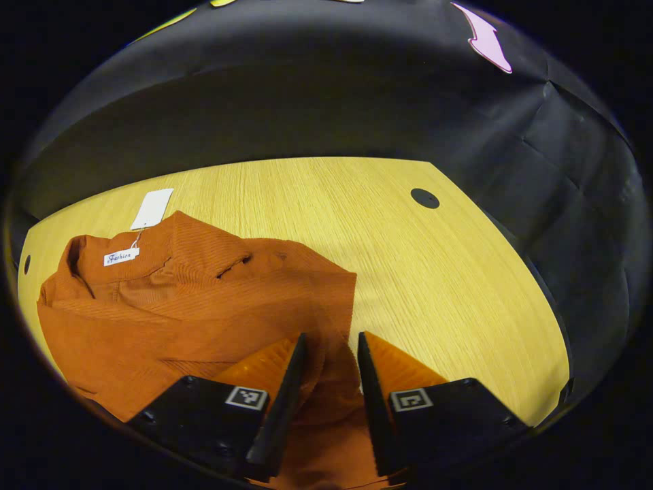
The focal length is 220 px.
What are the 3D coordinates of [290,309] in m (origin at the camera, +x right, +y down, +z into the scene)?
(-0.031, 0.062, 0.174)

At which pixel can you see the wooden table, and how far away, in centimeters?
(450, 272), 25.2 centimeters

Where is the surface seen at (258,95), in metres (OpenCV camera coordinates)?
(-0.102, -0.242, 0.231)

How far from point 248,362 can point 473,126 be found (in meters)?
0.643

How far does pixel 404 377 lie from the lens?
81 mm

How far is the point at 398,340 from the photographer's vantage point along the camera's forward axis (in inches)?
7.30

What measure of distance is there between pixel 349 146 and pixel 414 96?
176 millimetres

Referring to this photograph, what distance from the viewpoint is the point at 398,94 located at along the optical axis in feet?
0.926

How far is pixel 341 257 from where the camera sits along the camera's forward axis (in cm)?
24.7

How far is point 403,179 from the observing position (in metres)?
0.393

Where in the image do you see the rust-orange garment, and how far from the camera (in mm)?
(192,307), 162 mm

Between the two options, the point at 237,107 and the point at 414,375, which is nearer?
the point at 414,375

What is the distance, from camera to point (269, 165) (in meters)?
0.348

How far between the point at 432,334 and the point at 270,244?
204 mm

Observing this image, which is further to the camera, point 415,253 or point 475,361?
point 415,253

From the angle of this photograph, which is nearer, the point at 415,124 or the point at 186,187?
the point at 186,187

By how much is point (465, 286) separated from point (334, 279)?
17.9cm

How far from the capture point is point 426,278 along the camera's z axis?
0.787 ft

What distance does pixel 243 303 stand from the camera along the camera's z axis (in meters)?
0.174
